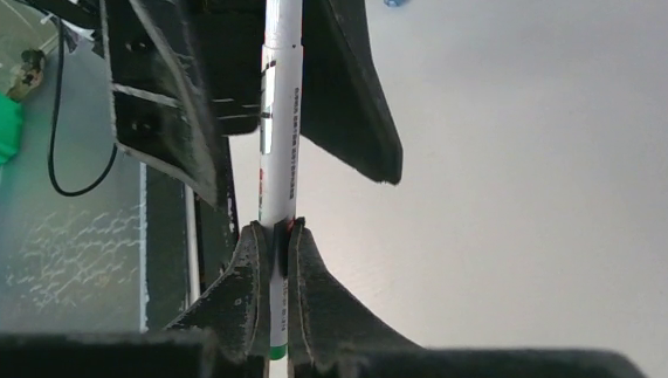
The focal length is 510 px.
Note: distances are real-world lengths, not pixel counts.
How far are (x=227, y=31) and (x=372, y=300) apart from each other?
0.855ft

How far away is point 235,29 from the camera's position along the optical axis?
0.195 metres

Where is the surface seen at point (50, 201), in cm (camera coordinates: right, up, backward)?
(-40.4, -1.9, -68.4)

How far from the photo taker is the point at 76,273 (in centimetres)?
58.9

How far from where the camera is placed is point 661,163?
337 mm

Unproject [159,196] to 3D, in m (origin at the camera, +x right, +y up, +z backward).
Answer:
(-0.202, -0.008, -0.566)

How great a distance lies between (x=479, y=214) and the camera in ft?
1.251

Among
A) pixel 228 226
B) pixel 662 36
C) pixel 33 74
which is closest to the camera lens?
pixel 662 36

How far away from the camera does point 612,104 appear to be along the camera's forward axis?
36.6 centimetres

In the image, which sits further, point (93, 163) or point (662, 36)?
point (93, 163)

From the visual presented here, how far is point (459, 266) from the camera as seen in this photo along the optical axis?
1.228 feet

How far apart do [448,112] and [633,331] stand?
203 mm

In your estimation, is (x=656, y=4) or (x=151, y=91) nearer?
(x=151, y=91)

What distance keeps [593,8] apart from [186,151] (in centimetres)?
36.7

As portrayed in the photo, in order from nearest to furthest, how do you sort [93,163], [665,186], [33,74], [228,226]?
1. [665,186]
2. [228,226]
3. [93,163]
4. [33,74]

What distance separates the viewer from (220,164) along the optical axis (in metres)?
0.135

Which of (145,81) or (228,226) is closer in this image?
(145,81)

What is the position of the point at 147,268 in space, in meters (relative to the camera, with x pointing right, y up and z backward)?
(-0.201, -0.086, -0.529)

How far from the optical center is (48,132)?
76.6 centimetres

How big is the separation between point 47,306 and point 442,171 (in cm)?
50.3

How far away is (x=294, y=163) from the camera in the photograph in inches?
5.30

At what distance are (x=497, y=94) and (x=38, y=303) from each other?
1.914 ft

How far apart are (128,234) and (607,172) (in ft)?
1.562
